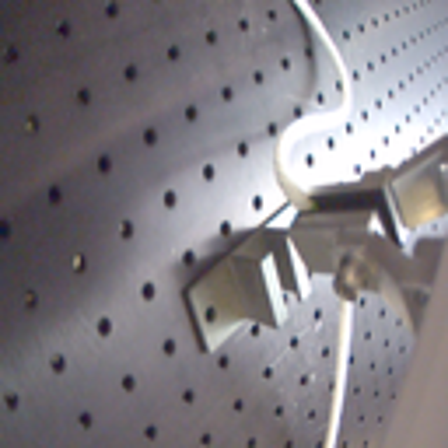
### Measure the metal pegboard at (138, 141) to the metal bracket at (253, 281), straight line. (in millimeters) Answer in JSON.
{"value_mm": 75}

